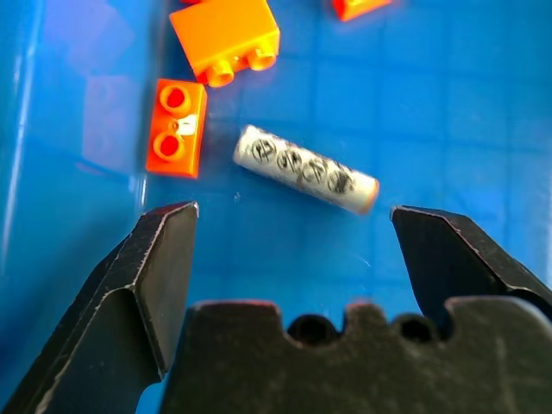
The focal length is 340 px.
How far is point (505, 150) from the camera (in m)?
0.135
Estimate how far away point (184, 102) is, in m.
0.118
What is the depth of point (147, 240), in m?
0.073
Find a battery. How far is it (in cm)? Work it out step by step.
Pixel: (261, 151)
Opposite edges: (238, 142), (375, 200)
Span in pixels = sqrt((375 - 238)^2 + (200 - 142)^2) = 149 px
True span ≈ 5.2 cm
Depth = focal length * true span / span in pixels = 340 * 5.2 / 149 = 11.9 cm
